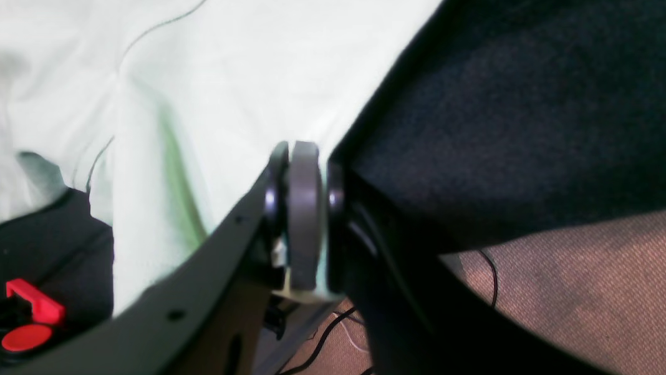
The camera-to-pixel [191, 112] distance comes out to 12.6 cm.
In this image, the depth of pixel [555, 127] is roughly 8.6 cm.
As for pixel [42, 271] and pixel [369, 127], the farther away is pixel [42, 271].
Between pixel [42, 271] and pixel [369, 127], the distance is 23.2 cm.
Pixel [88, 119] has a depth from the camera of 14.4 cm.
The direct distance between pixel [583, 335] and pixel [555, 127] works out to 78.5 cm.
